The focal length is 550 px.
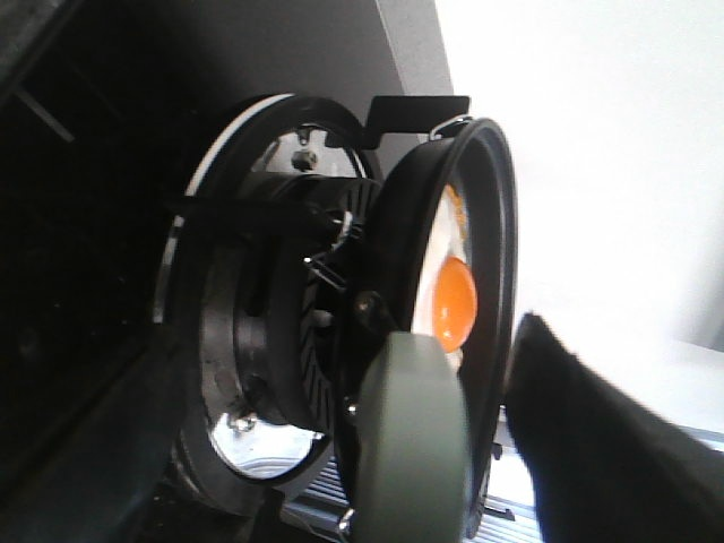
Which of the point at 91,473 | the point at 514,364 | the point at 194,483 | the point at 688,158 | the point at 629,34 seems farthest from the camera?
the point at 688,158

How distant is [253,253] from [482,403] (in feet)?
0.482

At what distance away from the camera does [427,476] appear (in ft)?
0.238

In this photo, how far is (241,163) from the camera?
194 mm

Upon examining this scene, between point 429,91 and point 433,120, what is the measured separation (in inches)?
7.01

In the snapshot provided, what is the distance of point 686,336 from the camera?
2.484 ft

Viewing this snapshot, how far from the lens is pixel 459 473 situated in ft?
0.242

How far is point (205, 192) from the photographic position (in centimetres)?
18.1

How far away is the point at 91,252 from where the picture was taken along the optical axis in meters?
0.156

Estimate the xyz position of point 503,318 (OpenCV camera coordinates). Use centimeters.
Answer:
(7.3, 3.7, 28.8)

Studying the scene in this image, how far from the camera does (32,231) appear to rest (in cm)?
14.0

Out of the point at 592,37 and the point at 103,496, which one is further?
the point at 592,37

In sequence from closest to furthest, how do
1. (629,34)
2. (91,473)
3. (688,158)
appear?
(91,473) < (629,34) < (688,158)

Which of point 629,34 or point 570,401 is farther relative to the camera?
point 629,34

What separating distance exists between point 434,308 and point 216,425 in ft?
0.303

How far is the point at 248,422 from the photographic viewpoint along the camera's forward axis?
0.696 ft

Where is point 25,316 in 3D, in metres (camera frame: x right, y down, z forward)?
(-0.084, 0.017, 0.140)

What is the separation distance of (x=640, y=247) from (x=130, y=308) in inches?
22.83

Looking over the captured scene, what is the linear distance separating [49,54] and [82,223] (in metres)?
0.044

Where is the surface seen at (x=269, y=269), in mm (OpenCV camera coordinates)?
(-33, 8, 198)

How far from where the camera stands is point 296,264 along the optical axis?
0.656ft

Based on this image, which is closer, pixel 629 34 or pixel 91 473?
pixel 91 473

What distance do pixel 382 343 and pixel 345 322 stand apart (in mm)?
16
